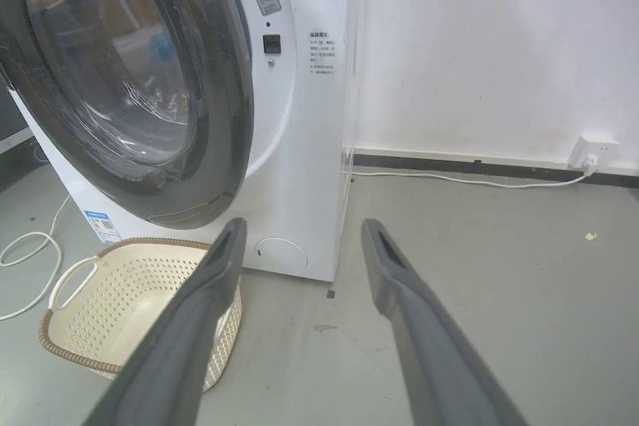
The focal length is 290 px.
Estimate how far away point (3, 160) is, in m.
1.24
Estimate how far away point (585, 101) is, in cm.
74.8
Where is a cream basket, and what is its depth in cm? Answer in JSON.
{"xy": [93, 327], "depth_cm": 53.6}
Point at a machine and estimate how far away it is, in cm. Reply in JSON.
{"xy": [145, 101], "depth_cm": 49.4}
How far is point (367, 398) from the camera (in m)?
0.48
